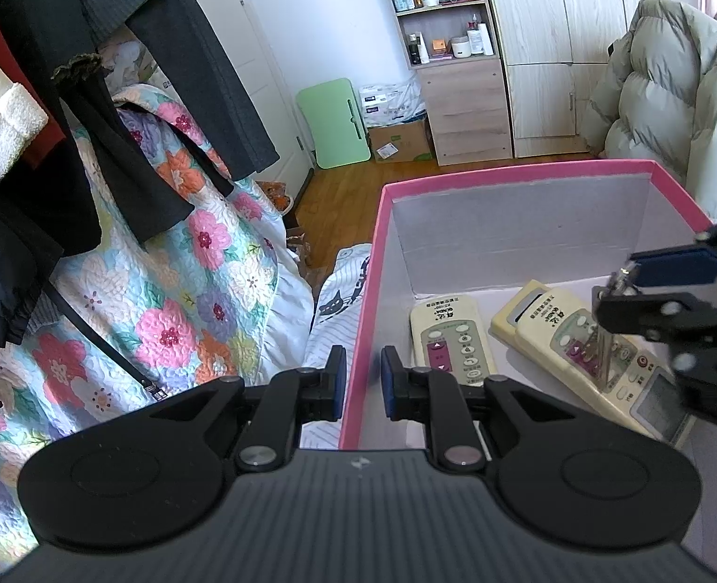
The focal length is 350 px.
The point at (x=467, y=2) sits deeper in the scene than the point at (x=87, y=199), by 78.9 cm.
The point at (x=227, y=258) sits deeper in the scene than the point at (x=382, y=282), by 73.8 cm.
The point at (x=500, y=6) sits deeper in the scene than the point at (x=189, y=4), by 61.1 cm.
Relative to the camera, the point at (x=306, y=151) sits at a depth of 219.4 cm.
